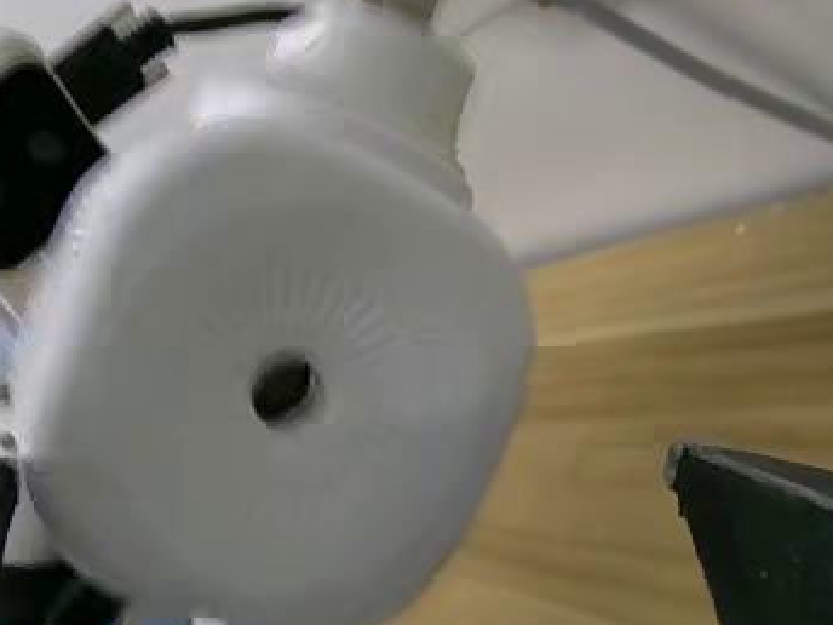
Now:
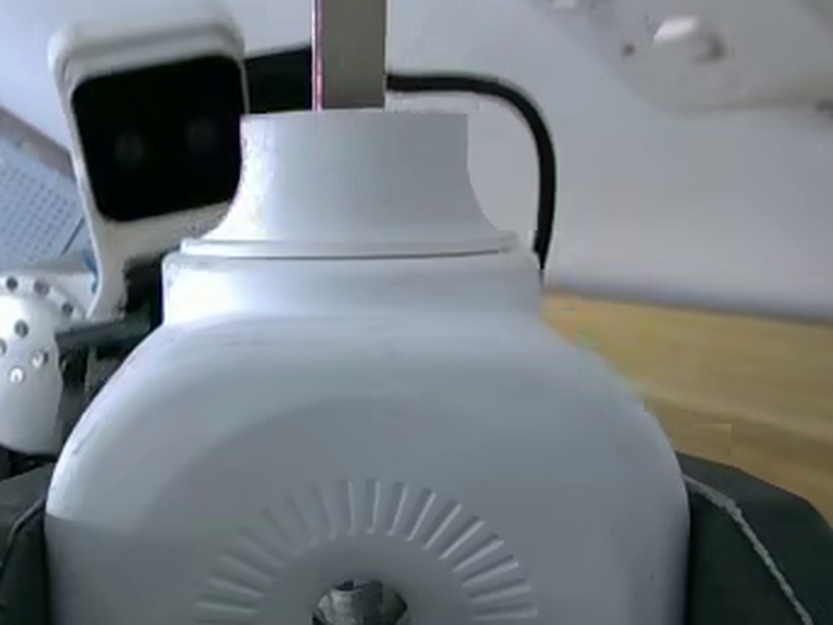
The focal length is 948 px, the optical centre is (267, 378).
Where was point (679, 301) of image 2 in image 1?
[564, 254]
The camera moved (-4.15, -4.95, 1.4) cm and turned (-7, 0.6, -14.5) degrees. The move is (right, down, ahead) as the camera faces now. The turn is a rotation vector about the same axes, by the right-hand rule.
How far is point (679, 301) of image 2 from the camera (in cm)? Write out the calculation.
Same point in image 1: (564, 254)
Lens distortion: small
Corrected for the turn = (564, 254) rotated by (7, -0.6, 14.5) degrees = (595, 215)
Disparity in y = 215 − 301 = -86 px
Pixels from centre = 215 − 378 = -163 px
Depth = (focal length × move down − pixels from centre × move ahead) ÷ disparity = (948 × (-4.95) − (-163) × 1.4) ÷ (-86) = (-4692.6 − (-228.2)) ÷ (-86) = -4464.4 ÷ (-86) = 51.9 cm
